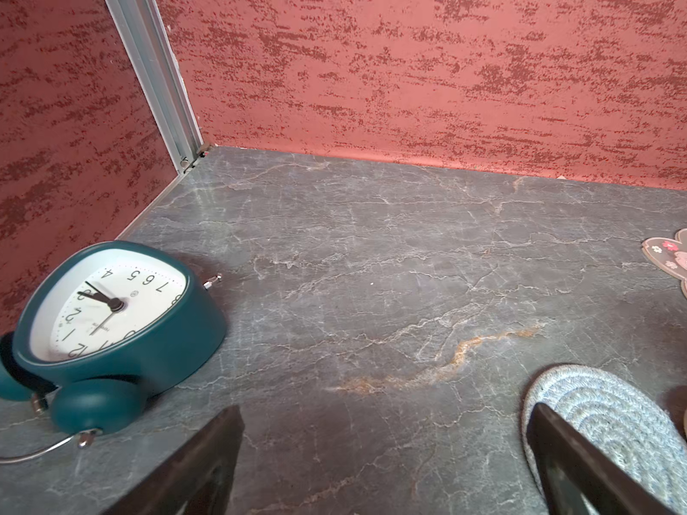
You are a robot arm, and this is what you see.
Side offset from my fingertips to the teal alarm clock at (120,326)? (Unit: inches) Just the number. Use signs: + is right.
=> -5.8
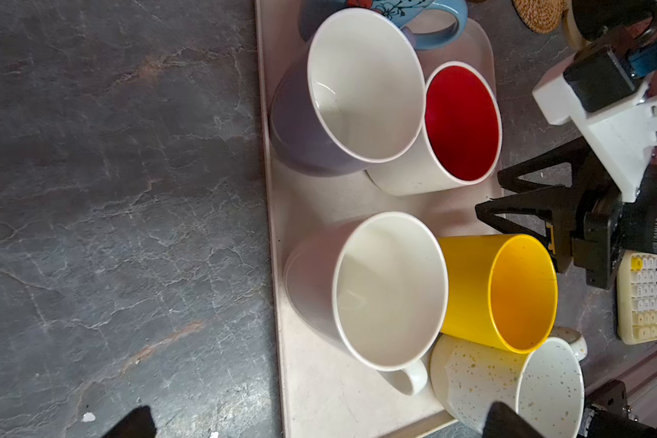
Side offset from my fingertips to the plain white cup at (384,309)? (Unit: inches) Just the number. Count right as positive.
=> 1.8
